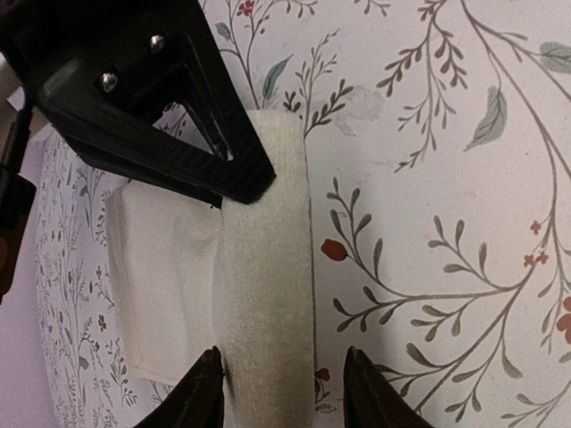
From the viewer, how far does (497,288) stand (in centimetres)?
8.2

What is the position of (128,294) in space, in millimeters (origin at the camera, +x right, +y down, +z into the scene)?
(-103, 57, 180)

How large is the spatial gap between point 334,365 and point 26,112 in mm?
158

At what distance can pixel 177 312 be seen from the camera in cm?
15.4

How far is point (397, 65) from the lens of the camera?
11.1 centimetres

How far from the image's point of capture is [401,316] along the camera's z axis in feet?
0.326

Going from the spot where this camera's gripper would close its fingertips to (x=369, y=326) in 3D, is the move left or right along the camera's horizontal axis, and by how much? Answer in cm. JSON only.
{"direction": "right", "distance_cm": 3.2}

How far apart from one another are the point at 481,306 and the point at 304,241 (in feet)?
0.224

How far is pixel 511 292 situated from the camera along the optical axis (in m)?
0.079

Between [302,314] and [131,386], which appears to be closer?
[302,314]

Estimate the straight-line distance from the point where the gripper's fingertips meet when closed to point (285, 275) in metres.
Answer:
0.031

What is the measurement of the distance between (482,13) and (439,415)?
0.525 feet

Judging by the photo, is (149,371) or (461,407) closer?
(461,407)

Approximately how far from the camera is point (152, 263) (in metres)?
0.168

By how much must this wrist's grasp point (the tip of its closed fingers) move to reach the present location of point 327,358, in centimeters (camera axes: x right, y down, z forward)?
(1.8, 0.8, 1.9)

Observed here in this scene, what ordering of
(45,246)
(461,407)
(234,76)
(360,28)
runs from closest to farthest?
(461,407) → (360,28) → (234,76) → (45,246)

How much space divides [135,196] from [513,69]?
0.207 meters

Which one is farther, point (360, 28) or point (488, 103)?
point (360, 28)

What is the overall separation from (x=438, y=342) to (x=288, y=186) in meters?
0.079

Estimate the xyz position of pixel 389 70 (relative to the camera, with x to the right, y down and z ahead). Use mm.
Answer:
(44, -58, 113)

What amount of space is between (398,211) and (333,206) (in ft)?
0.087

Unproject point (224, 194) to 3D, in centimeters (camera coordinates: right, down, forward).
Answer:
(-2.0, -0.5, 10.3)

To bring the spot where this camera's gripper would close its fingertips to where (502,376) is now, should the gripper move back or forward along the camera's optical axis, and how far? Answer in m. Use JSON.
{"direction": "back", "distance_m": 0.019}

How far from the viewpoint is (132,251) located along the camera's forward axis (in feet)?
0.584

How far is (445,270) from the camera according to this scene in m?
0.093

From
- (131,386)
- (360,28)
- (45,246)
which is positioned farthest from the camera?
(45,246)

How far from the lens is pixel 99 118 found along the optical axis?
8.0cm
